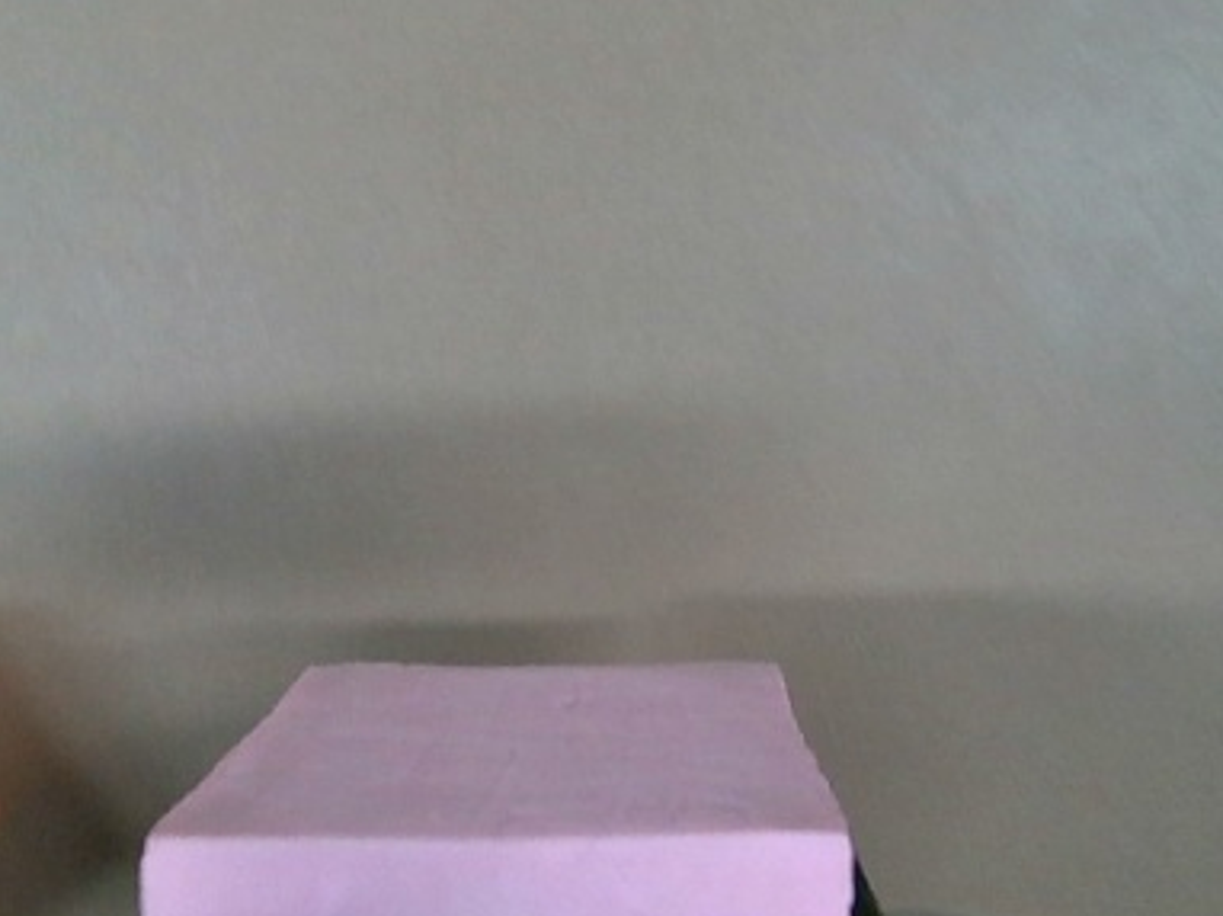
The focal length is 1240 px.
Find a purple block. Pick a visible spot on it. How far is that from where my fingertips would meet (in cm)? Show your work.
Where the fingertips would meet: at (537, 831), depth: about 16.4 cm
Purple block: at (465, 904), depth: about 10.9 cm
Ahead = object depth - fingertip depth = 10.9 - 16.4 = -5.5 cm
Right of the fingertips: about -0.3 cm
Down from the fingertips: about -1.3 cm
Total distance = sqrt(ahead^2 + right^2 + down^2) = sqrt((-5.5)^2 + (-0.3)^2 + (-1.3)^2) = 5.7 cm
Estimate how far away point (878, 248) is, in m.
0.229
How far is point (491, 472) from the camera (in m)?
0.239
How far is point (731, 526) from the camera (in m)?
0.235
